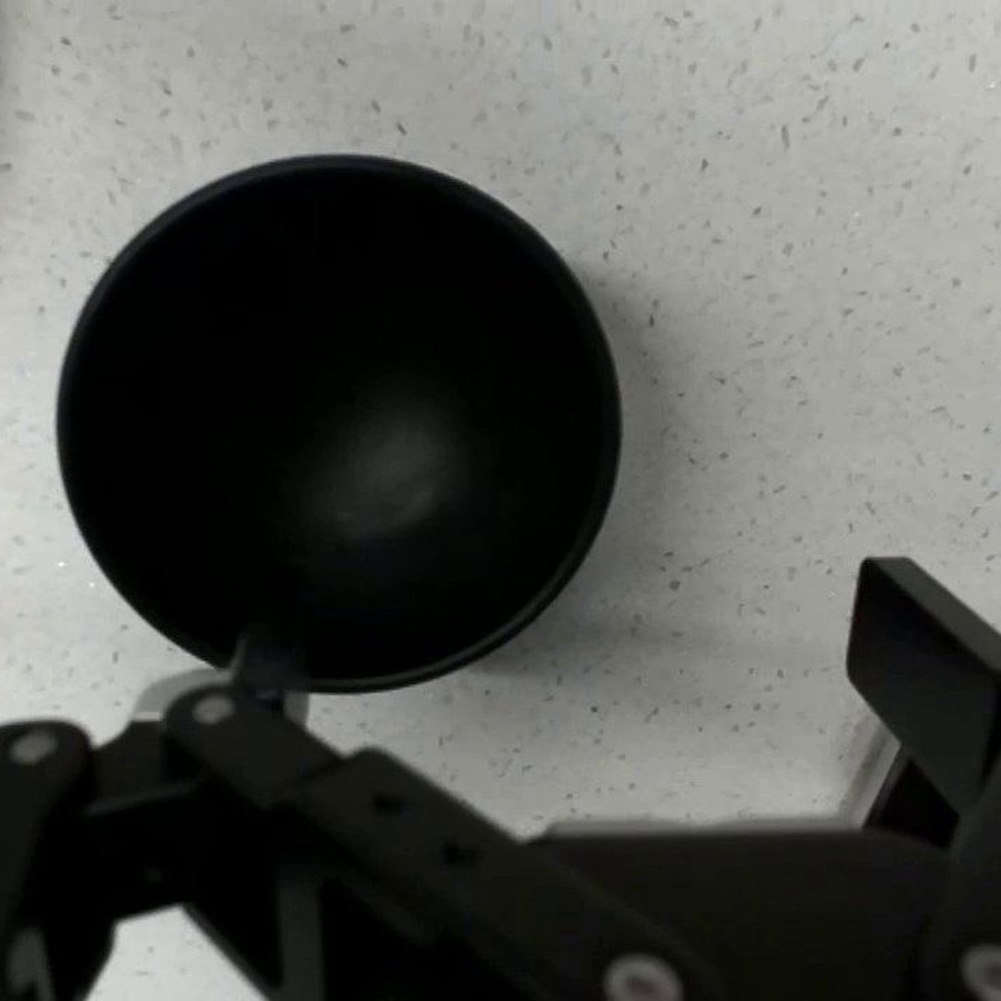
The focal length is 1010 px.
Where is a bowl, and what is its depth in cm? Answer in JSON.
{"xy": [339, 417], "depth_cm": 25.9}
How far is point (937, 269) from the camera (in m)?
0.28
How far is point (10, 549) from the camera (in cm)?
29.0
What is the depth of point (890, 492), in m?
0.30
